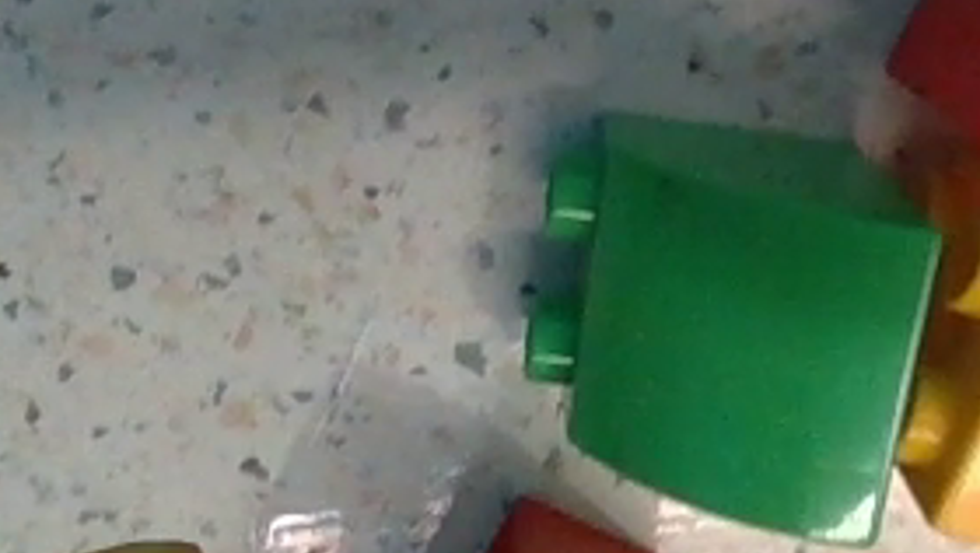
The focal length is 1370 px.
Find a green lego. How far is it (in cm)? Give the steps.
Pixel: (733, 348)
Edges: (684, 497), (761, 134)
Size in pixels = √((761 − 684)² + (497 − 134)²) = 371 px
Physical size ≈ 3.8 cm
Depth = focal length × physical size ÷ size in pixels = 1370 × 3.8 ÷ 371 = 14.0 cm
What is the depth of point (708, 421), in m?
0.131
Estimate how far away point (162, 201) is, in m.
0.145
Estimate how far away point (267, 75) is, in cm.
14.3
